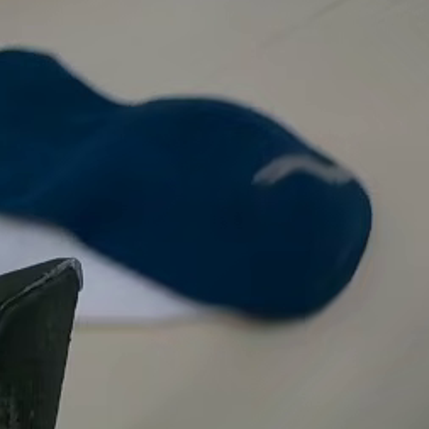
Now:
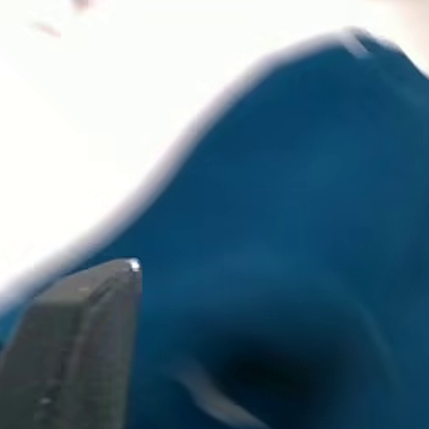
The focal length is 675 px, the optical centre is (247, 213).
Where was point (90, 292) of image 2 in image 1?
on the gripper
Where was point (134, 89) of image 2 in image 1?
[360, 368]
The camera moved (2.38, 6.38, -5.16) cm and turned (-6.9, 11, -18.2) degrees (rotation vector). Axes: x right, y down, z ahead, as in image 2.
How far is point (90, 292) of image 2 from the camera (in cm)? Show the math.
Same point in image 1: it moves with the camera, so can't triangulate
Estimated depth ≈ 7.9 cm
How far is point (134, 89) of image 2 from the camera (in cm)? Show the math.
Same point in image 1: (360, 368)
Lens distortion: small
Corrected for the turn = (360, 368) rotated by (6.9, -11, 18.2) degrees = (191, 291)
Parallax in y = 291 - 89 = 202 px
Pixels from centre = 291 - 213 = 78 px
Depth = (focal length × move down - pixels from centre × move ahead) / parallax = (675 × 6.38 - 78 × (-5.16)) / 202 = (4306.5 - (-402.48)) / 202 = 4708.98 / 202 = 23.3 cm
